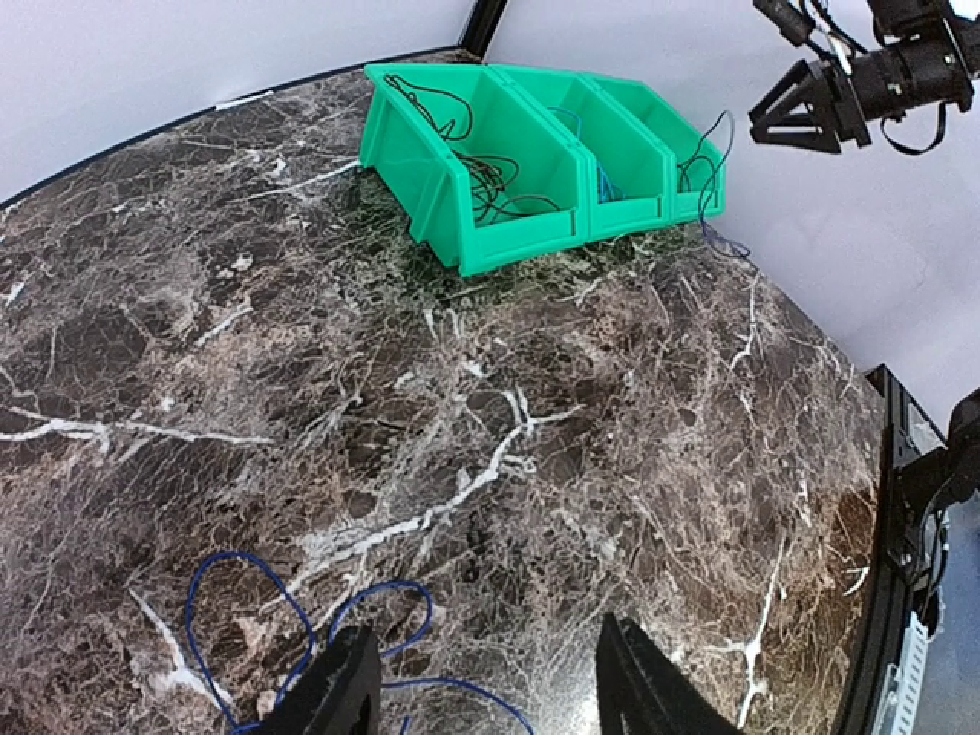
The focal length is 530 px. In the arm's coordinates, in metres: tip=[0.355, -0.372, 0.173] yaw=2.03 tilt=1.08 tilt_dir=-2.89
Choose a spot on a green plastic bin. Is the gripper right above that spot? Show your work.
Green plastic bin: at (492, 123)
Where the gripper would land: (371, 673)
Error right in the picture ~ 0.048 m
Error up in the picture ~ 0.399 m
Picture right, in the arm's axes = (cos(yaw), sin(yaw)) = (cos(2.03), sin(2.03)) = (-0.443, 0.896)
Picture up, in the arm's axes = (-sin(yaw), cos(yaw)) = (-0.896, -0.443)
Move = error right * picture right + error up * picture up = 0.048 * (-0.443, 0.896) + 0.399 * (-0.896, -0.443) = (-0.379, -0.134) m
Goal = tip + move = (0.355, -0.372) + (-0.379, -0.134) = (-0.024, -0.506) m
Distance to move = sqrt((-0.379)**2 + (-0.134)**2) = 0.402 m
Lined up (within 0.02 m)? 0.402 >= 0.02, so no
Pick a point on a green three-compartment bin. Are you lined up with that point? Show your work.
Green three-compartment bin: at (512, 164)
Where the gripper would land: (371, 673)
Error right in the picture ~ 0.069 m
Error up in the picture ~ 0.365 m
Picture right, in the arm's axes = (cos(yaw), sin(yaw)) = (cos(2.03), sin(2.03)) = (-0.443, 0.896)
Picture up, in the arm's axes = (-sin(yaw), cos(yaw)) = (-0.896, -0.443)
Move = error right * picture right + error up * picture up = 0.069 * (-0.443, 0.896) + 0.365 * (-0.896, -0.443) = (-0.358, -0.100) m
Goal = tip + move = (0.355, -0.372) + (-0.358, -0.100) = (-0.003, -0.472) m
Distance to move = sqrt((-0.358)**2 + (-0.100)**2) = 0.372 m
Lined up (within 0.02 m)? 0.372 >= 0.02, so no
